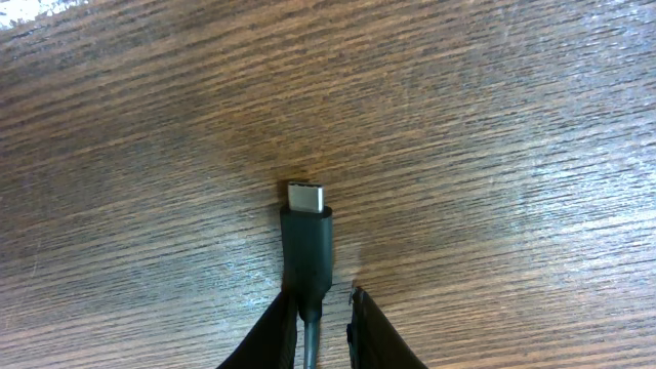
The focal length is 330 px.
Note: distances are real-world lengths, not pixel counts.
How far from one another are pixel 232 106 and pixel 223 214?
0.090ft

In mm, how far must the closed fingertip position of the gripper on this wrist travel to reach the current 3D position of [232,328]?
29

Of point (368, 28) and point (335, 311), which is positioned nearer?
point (368, 28)

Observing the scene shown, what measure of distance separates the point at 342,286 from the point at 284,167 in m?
0.038

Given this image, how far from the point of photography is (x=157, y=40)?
66 mm

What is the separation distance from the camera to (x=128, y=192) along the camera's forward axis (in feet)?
0.264

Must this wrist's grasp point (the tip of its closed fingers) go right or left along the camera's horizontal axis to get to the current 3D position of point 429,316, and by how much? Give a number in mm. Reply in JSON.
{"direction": "right", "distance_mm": 31}

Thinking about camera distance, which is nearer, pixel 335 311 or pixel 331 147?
pixel 331 147

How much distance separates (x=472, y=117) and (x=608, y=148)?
0.032 m

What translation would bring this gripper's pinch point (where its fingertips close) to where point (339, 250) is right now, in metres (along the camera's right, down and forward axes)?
(0.004, -0.017, -0.008)

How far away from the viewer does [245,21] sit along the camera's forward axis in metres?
0.064

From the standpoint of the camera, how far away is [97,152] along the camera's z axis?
0.251 ft

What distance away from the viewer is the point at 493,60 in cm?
6.7

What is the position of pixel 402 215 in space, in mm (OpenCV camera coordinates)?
(19, 8, 82)

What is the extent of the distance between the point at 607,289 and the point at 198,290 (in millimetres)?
113

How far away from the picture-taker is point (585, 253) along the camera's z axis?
86 mm

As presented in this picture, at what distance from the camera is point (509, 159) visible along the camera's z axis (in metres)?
0.075

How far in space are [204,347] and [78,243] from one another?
4.8 cm

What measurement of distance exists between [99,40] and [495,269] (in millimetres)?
107

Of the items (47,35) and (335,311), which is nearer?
(47,35)

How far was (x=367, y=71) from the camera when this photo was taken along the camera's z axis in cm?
6.8

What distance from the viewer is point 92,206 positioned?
0.082m

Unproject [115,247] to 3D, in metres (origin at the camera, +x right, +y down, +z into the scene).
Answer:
(-0.056, 0.017, 0.088)

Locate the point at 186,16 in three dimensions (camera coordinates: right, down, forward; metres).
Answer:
(-0.027, -0.032, 0.064)
